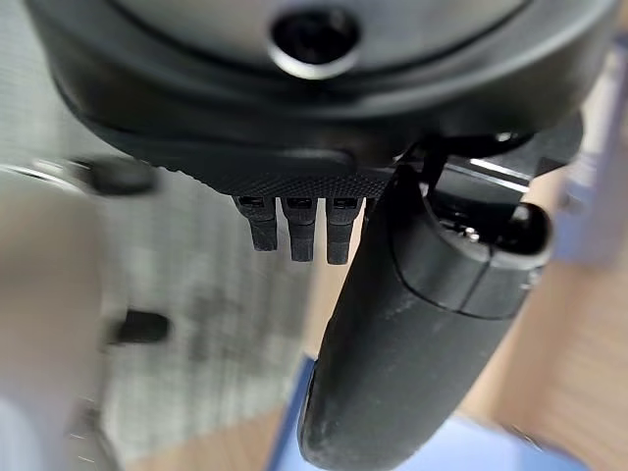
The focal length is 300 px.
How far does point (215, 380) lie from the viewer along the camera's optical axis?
72.0 cm

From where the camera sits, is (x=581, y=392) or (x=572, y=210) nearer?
(x=572, y=210)

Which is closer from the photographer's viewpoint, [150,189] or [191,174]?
[191,174]

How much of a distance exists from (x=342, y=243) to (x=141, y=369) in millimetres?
657

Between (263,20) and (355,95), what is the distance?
0.052 ft

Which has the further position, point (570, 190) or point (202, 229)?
point (202, 229)

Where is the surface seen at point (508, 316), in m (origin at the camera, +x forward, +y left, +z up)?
(0.056, -0.034, -0.013)

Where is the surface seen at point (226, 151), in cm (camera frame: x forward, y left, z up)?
(5.8, 2.0, 1.8)

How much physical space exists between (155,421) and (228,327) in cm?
25.4

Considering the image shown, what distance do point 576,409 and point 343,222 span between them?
0.70m

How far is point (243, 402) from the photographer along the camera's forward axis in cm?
77.9

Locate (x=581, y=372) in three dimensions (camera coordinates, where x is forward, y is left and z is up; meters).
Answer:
(0.561, -0.474, -0.237)

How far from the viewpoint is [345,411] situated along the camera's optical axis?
0.07 m

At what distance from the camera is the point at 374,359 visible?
0.07 metres

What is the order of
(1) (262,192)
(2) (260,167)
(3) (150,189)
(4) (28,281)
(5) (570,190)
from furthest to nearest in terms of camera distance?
(3) (150,189) → (5) (570,190) → (4) (28,281) → (1) (262,192) → (2) (260,167)

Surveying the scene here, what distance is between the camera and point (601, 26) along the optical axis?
40 millimetres

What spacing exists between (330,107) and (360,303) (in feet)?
0.13

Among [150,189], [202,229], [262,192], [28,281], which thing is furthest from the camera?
[202,229]

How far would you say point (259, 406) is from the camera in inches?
31.81

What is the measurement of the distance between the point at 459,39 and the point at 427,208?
25 mm

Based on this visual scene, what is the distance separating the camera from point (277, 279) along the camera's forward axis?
73.9 cm

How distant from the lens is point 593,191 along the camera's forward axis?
1.381ft

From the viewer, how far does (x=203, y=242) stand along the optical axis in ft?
2.05
